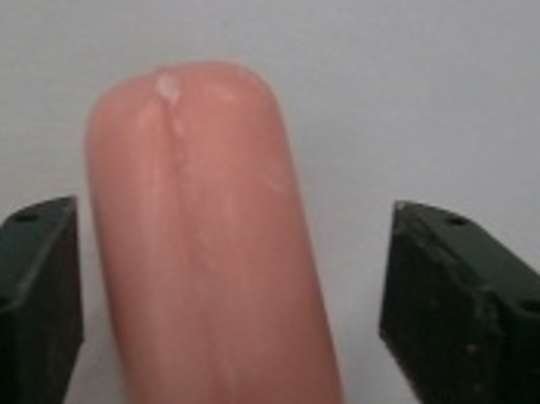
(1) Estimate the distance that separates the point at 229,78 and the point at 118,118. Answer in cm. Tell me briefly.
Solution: About 1.7 cm apart.
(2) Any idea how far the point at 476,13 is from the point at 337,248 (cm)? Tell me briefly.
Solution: About 6.9 cm, straight-line.
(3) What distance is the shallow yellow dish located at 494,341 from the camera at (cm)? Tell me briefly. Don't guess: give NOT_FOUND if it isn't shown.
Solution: NOT_FOUND
